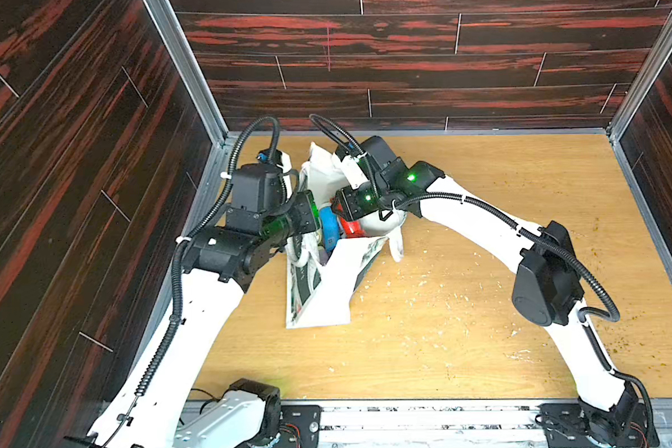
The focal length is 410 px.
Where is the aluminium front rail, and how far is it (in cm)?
(381, 434), 75.3 cm
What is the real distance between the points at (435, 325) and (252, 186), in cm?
52.8
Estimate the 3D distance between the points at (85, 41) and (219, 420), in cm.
67.1
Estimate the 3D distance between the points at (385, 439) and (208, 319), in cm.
46.8
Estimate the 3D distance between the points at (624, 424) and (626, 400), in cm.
3.4
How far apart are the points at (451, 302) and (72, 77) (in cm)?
83.0
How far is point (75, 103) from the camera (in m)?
0.704
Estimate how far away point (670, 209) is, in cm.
101.1
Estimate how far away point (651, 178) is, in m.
1.089
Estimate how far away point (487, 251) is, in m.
0.596
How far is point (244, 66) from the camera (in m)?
1.054
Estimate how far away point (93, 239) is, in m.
0.759
